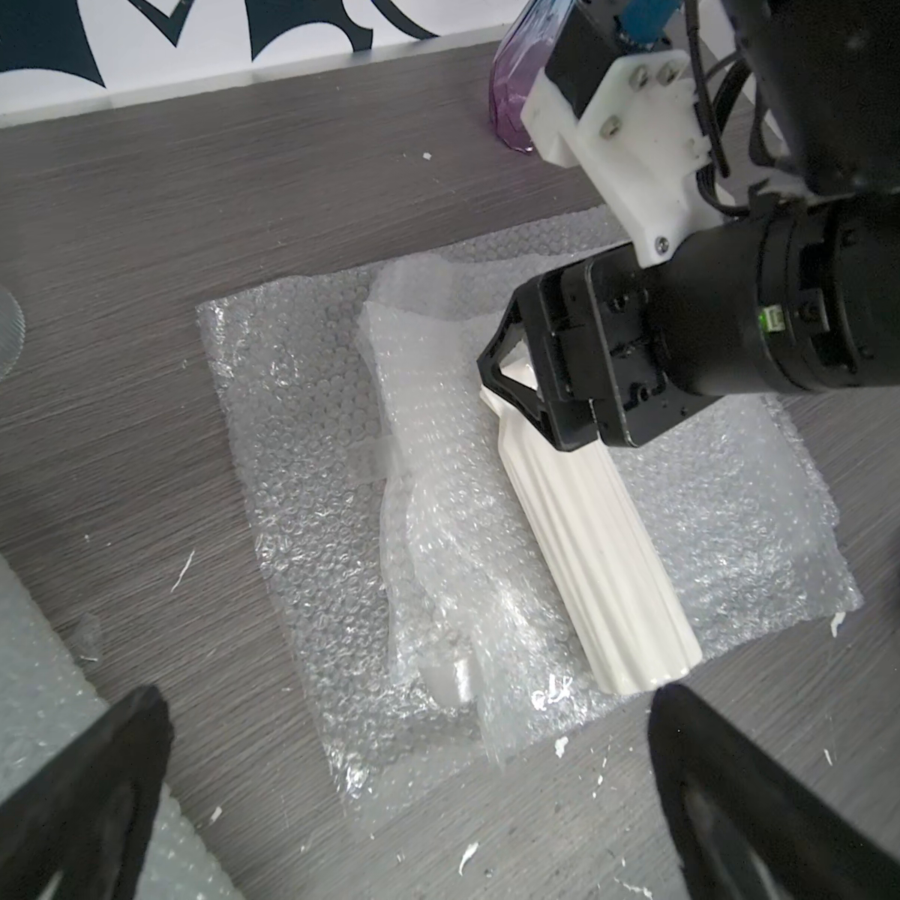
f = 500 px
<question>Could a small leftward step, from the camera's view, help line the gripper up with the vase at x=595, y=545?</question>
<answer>no</answer>
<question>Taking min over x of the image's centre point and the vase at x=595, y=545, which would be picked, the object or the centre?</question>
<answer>the centre</answer>
